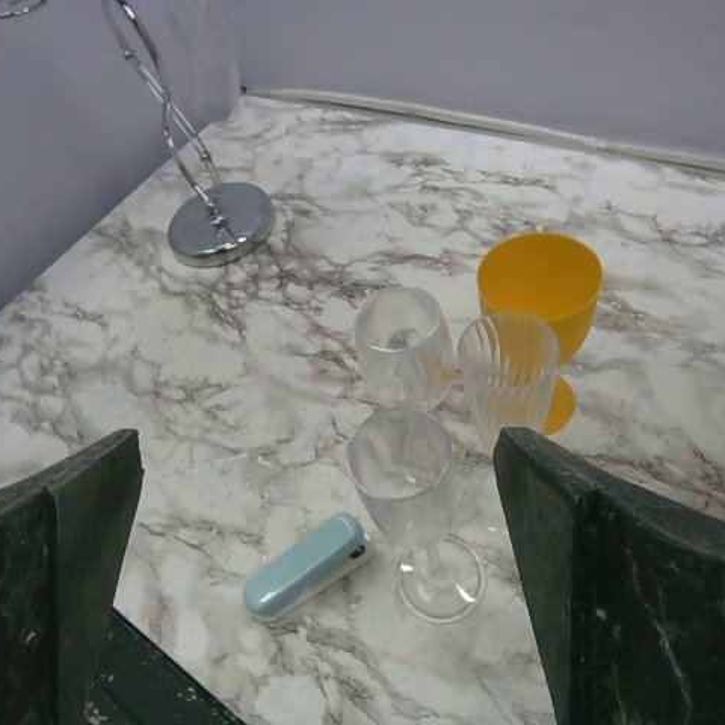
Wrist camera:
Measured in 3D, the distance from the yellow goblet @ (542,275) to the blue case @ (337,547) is 25.2 cm.
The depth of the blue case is 44.4 cm.
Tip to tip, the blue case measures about 10.2 cm.
